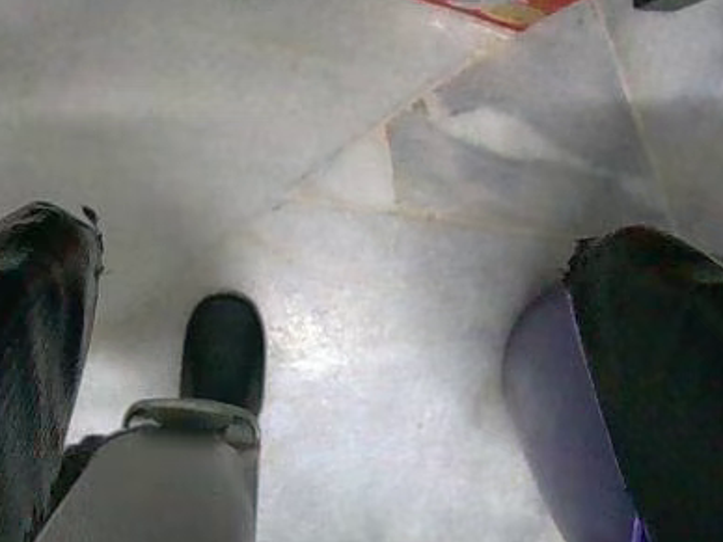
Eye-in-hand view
Of the spot at (x=34, y=345) and the spot at (x=349, y=464), the one farther from the camera is the spot at (x=349, y=464).
Measured in 3D, the distance from the spot at (x=358, y=466) to the spot at (x=474, y=54) is 36.2 cm.
The distance between the lens and the spot at (x=358, y=466) is 66.6 cm.
The camera sees the spot at (x=474, y=54) at a depth of 63.0 cm.
The spot at (x=602, y=293) appears at a camera distance of 9.6 cm.
Of the spot at (x=395, y=244) and the spot at (x=27, y=462), the one sitting further away is the spot at (x=395, y=244).
The spot at (x=395, y=244) and the spot at (x=34, y=345) are 58.1 cm apart.
